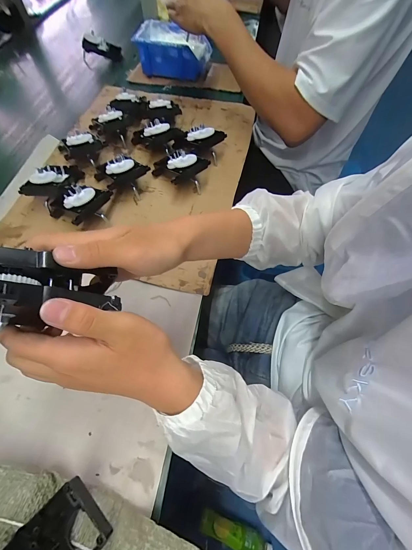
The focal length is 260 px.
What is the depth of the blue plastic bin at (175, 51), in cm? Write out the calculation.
Edges: (137, 49), (212, 49)
Physical size ~ 19.5 cm
Size in pixels = 212 - 137 = 75 px
Depth = focal length * physical size / size in pixels = 260 * 19.5 / 75 = 67.6 cm
